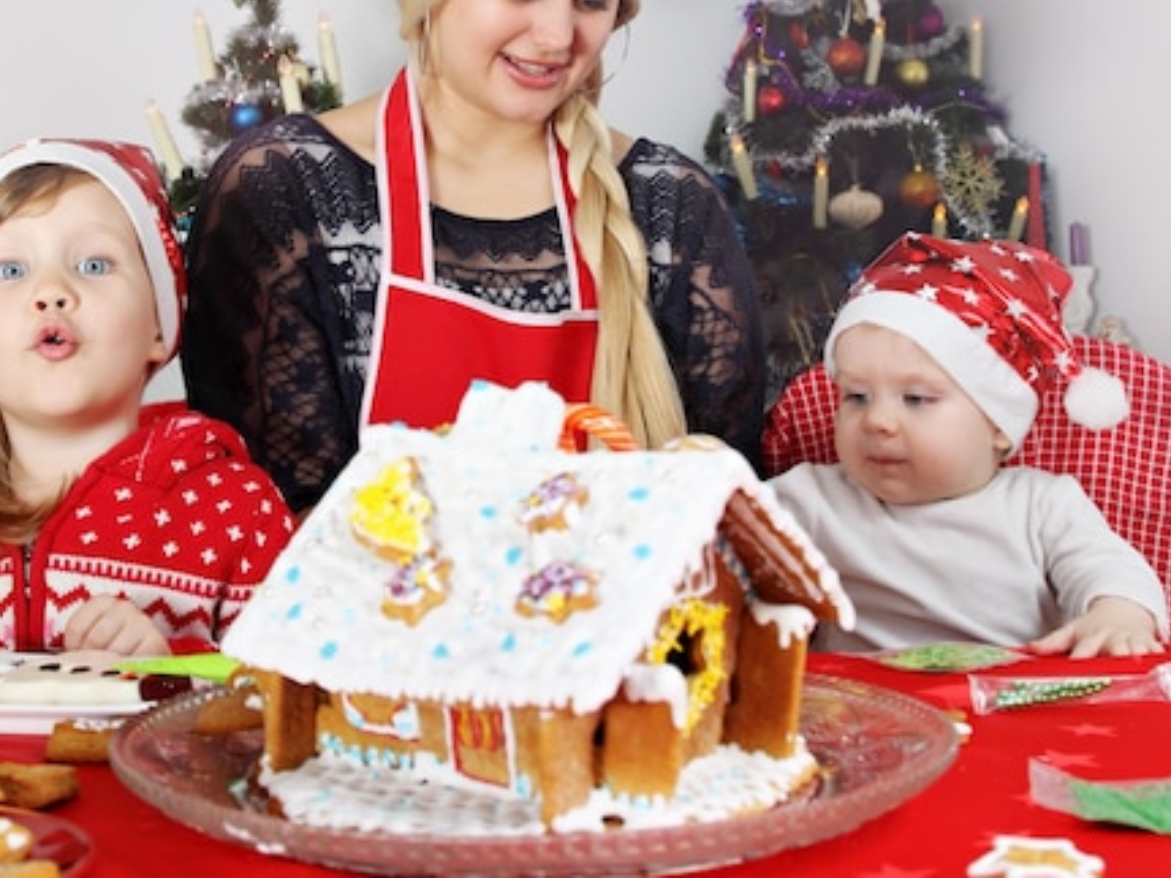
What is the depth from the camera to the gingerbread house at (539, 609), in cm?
96.2
